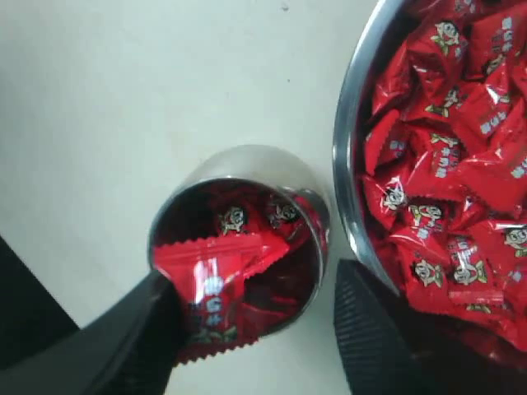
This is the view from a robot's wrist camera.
<question>Side offset from my fingertips to the small steel cup at (266, 168)? I need it in mm.</question>
<answer>3 to the right</answer>
<question>How much farther forward along the tool axis is the small steel cup at (266, 168) than the fingertips? I need it in mm. Number only.</question>
<answer>56</answer>
